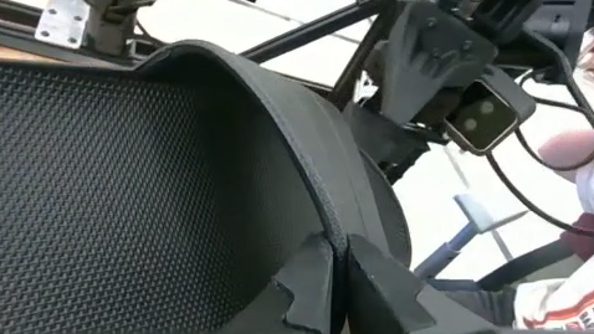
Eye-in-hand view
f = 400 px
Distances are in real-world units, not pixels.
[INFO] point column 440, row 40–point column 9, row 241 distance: 23.0 centimetres
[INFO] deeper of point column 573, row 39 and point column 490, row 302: Point column 490, row 302
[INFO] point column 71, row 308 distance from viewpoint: 9.5 centimetres
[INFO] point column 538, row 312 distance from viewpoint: 73.8 centimetres
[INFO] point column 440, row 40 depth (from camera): 23.8 centimetres
